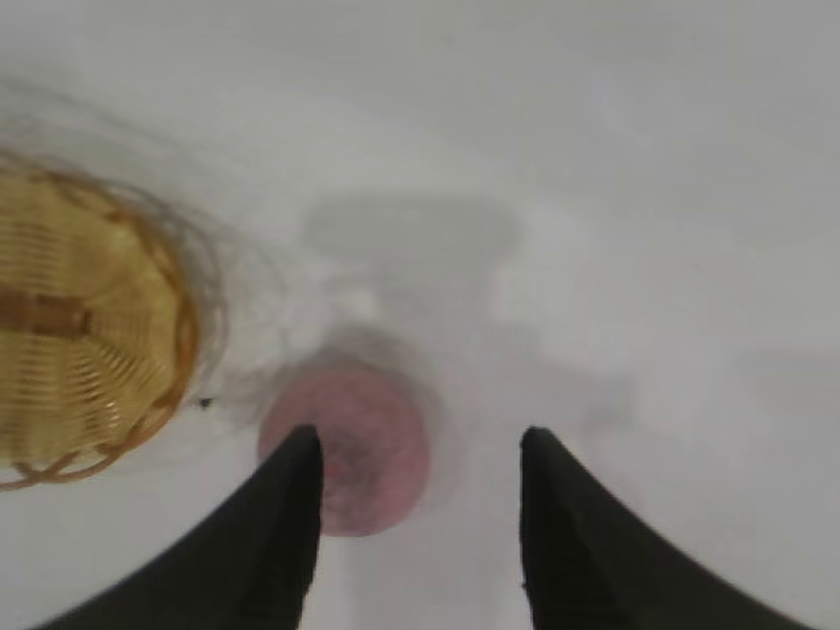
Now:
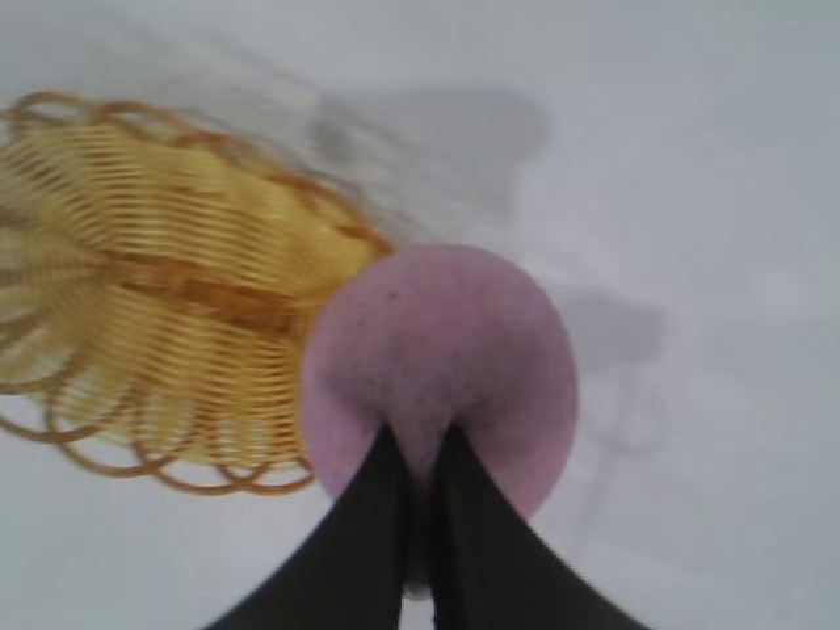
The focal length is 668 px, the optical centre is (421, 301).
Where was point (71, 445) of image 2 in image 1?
out of view
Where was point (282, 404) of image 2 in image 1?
[88, 402]
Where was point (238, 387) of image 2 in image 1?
[44, 392]
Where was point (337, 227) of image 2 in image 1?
[107, 219]
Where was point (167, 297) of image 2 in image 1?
out of view
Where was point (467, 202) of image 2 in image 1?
[247, 192]
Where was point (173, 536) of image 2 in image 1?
out of view
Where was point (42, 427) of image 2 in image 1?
out of view
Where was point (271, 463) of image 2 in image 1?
[74, 457]
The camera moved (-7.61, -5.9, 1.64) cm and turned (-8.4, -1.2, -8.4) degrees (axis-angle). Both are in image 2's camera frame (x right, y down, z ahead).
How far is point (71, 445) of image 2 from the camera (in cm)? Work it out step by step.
Same point in image 1: out of view, so can't triangulate
Depth by eye ≈ 27.8 cm
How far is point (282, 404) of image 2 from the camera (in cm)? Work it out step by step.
Same point in image 1: (88, 402)
Lens distortion: small
Without the rotation = (88, 402) rotated by (8.4, 1.2, 8.4) degrees = (103, 255)
Shift in x = 103 - 282 = -179 px
Pixels from centre = 103 - 421 = -318 px
Depth = (focal length * move right - pixels from centre * move ahead) / shift = (668 * (-7.61) - (-318) * 1.64) / (-179) = (-5083.48 - (-521.52)) / (-179) = -4561.96 / (-179) = 25.5 cm
